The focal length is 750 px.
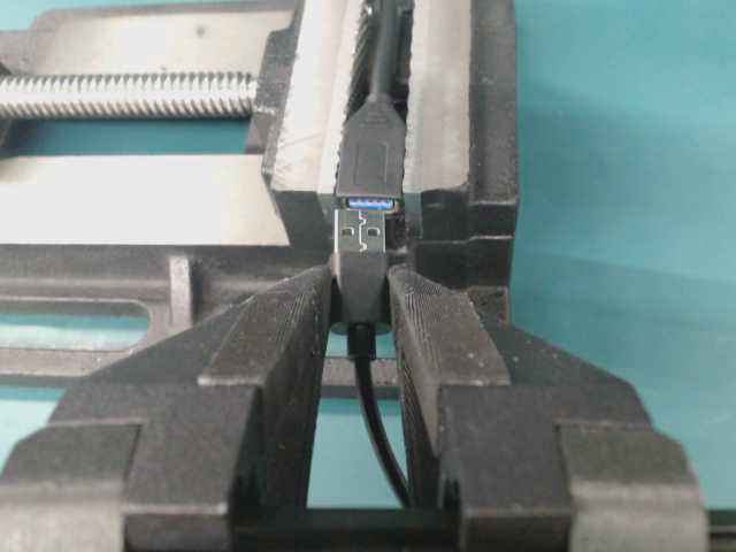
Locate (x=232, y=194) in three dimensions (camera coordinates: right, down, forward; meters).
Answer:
(-0.042, -0.029, 0.238)

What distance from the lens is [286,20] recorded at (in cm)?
29.6

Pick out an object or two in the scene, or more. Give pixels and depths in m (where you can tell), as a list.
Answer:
- fixed female connector (370, 173): 0.203 m
- USB cable (365, 257)

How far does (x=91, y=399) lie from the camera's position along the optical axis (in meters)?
0.08

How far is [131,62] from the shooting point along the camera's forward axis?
298mm

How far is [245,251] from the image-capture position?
0.23 m

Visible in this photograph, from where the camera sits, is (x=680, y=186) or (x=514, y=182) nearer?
(x=514, y=182)

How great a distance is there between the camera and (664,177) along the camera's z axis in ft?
0.89

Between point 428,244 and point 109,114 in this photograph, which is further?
point 109,114

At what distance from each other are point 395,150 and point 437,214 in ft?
0.07

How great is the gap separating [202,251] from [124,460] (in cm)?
16.0

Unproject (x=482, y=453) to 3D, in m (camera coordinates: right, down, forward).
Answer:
(0.012, 0.017, 0.077)

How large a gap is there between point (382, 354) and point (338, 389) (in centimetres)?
1.8

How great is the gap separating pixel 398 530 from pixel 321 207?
0.458ft

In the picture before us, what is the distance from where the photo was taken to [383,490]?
0.669 feet

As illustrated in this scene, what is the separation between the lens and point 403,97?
0.23 metres

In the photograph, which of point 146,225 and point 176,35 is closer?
point 146,225

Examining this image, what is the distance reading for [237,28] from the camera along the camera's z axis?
0.30 meters
